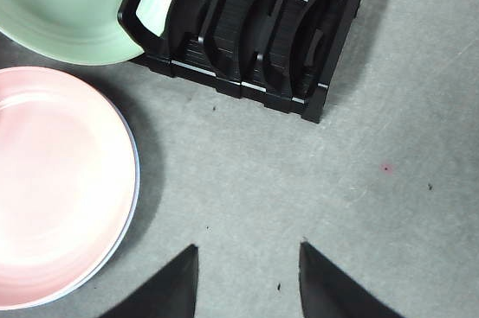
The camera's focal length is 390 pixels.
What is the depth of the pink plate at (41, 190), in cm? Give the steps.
Actual span ≈ 18.9 cm
Edge pixels: (51, 69), (51, 301)
Apparent span = 301 - 69 = 232 px
Depth = focal length * actual span / apparent span = 390 * 18.9 / 232 = 31.8 cm
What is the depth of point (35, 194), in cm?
34.7
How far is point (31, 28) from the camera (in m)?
0.30
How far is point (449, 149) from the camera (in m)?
0.33
